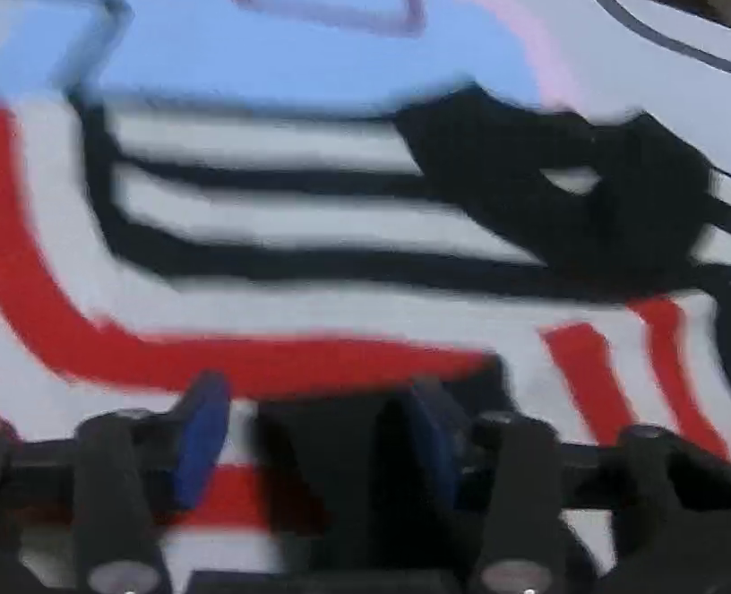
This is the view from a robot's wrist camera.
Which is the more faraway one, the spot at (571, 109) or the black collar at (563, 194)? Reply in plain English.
The more distant is the spot at (571, 109).
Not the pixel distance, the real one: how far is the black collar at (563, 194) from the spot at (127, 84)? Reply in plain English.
Somewhere around 18.6cm.
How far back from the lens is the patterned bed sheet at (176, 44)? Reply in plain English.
Estimated at 27.9cm.
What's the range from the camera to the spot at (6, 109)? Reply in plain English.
Roughly 21.3cm.
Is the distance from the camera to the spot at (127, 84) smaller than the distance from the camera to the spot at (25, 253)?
No
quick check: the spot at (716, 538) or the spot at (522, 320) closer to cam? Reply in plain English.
The spot at (716, 538) is nearer the lens.
